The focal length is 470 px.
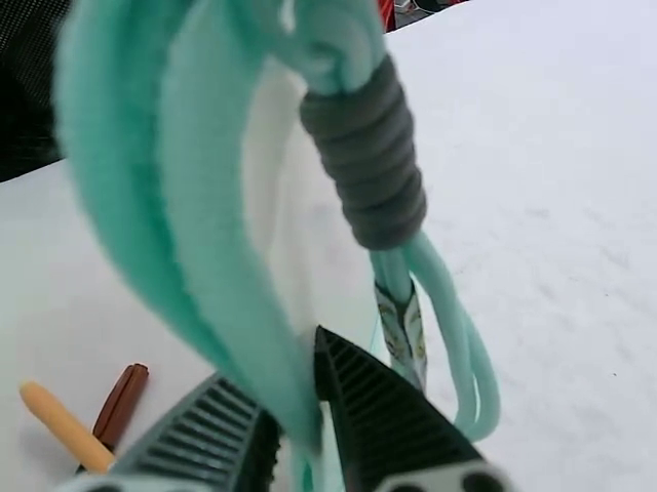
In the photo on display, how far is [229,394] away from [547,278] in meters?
0.190

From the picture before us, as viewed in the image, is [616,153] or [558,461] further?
[616,153]

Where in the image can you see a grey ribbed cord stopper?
[363,154]

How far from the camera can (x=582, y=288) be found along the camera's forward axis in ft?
0.754

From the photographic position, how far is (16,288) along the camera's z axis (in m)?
0.255

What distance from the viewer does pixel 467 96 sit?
29.5 centimetres

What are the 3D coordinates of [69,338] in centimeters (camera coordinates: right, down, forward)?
(-12.6, 5.0, 23.9)

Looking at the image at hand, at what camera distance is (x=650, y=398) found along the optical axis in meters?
0.202

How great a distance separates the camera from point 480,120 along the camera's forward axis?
0.936ft

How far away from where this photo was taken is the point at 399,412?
0.092 metres

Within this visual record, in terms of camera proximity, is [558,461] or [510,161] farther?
[510,161]

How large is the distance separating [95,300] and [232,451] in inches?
7.58

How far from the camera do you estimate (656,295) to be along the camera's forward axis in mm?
225

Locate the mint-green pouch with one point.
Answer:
(174, 206)

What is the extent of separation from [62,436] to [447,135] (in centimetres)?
24.8

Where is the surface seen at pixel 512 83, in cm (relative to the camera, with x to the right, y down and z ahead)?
(12.4, -10.0, 29.8)

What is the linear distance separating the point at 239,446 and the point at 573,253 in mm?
213

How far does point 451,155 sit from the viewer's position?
10.79 inches
